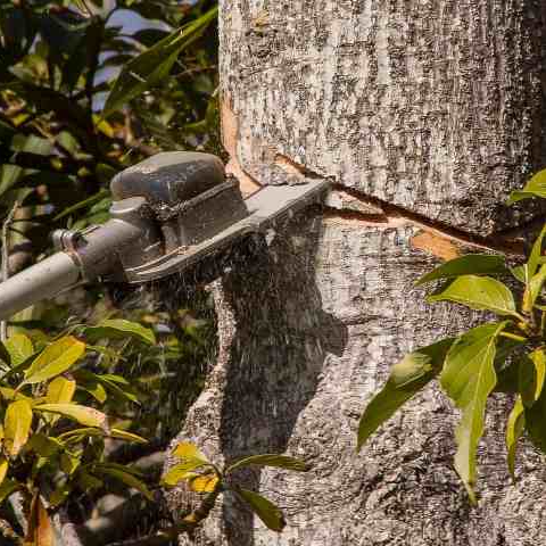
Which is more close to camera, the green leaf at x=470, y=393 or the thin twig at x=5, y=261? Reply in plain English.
When the green leaf at x=470, y=393 and the thin twig at x=5, y=261 are compared by distance to the camera, the closer is the green leaf.
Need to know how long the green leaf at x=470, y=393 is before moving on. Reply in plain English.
The estimate for the length of the green leaf at x=470, y=393 is 0.13 m.
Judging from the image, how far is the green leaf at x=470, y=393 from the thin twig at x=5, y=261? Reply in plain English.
The distance of the green leaf at x=470, y=393 from the thin twig at x=5, y=261 is about 0.55 m.
